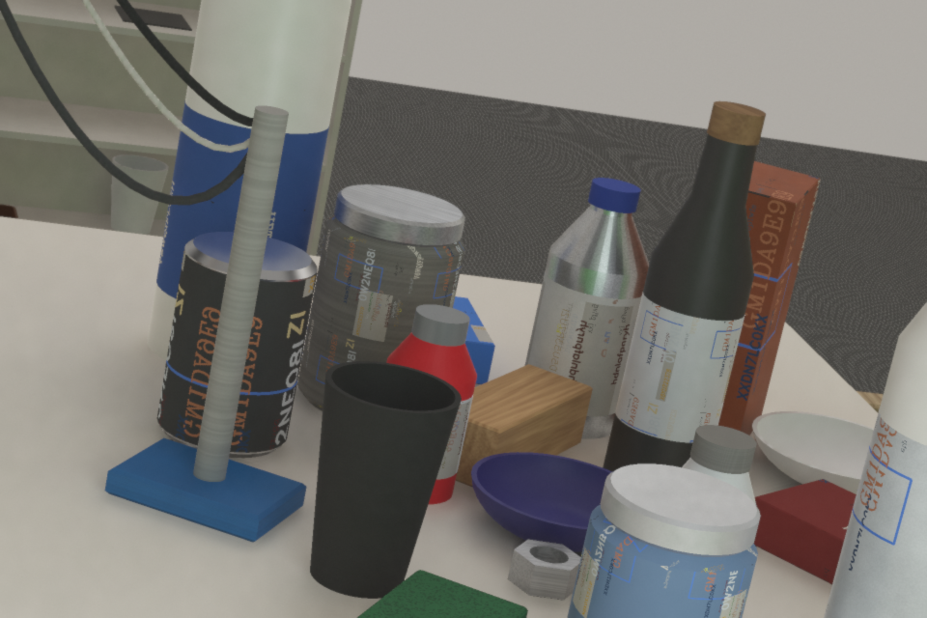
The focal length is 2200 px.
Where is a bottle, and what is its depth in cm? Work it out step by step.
Position in the image: (691, 304)
Edges: (646, 280), (747, 304)
Apparent size = √((747 − 646)² + (304 − 280)²) = 104 px
True size ≈ 5.9 cm
Distance = focal length × true size / apparent size = 2200 × 5.9 / 104 = 124.8 cm
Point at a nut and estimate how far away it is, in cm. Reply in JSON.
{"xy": [544, 569], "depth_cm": 111.4}
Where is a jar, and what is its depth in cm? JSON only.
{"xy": [378, 276], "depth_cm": 127.2}
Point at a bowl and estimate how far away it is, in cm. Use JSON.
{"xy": [540, 495], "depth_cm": 123.2}
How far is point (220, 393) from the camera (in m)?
1.12
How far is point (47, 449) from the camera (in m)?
1.18
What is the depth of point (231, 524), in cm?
111.4
